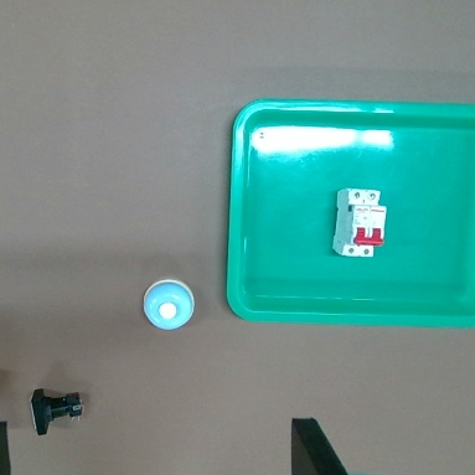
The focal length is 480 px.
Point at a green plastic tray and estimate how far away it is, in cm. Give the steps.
Location: (442, 159)
Edge pixels: (370, 324), (377, 102)
Apparent span = sqrt((377 - 370)**2 + (324 - 102)**2) = 222 px
Actual span ~ 26.3 cm
Distance = focal length * actual span / apparent span = 480 * 26.3 / 222 = 56.9 cm
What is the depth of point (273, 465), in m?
0.65
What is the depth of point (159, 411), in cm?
63.7
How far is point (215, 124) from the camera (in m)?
0.58
